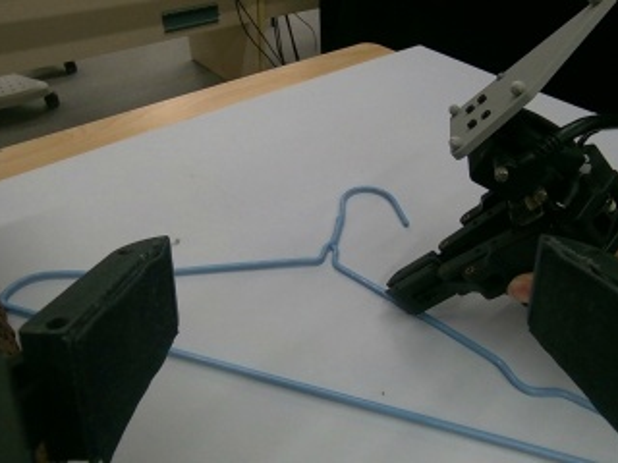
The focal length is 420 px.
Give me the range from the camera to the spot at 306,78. 580 millimetres
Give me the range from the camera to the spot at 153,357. 85 millimetres
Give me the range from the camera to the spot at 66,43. 1210 millimetres
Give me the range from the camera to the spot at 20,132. 1507 millimetres
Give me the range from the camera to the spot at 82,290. 72 millimetres
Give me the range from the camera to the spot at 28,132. 1509 millimetres
